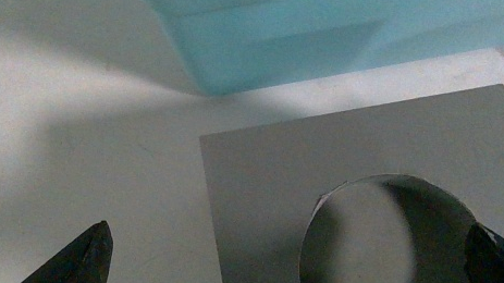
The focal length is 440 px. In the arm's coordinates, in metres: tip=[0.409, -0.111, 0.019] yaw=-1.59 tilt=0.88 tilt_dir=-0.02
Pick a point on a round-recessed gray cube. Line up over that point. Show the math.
Round-recessed gray cube: pixel (263, 195)
Where the gripper would land: (274, 232)
Gap right in the picture ≈ -0.002 m
Gap up in the picture ≈ 0.009 m
Picture right, in the arm's axes = (cos(yaw), sin(yaw)) = (cos(-1.59), sin(-1.59)) = (-0.019, -1.000)
Picture up, in the arm's axes = (-sin(yaw), cos(yaw)) = (1.000, -0.019)
Move = gap right × picture right + gap up × picture up = -0.002 × (-0.019, -1.000) + 0.009 × (1.000, -0.019) = (0.009, 0.002) m
Target = tip + move = (0.409, -0.111) + (0.009, 0.002) = (0.418, -0.109) m
Length of the move = √(0.009² + 0.002²) = 0.009 m
Lined up before the move (within 0.02 m)? 0.009 < 0.02, so yes
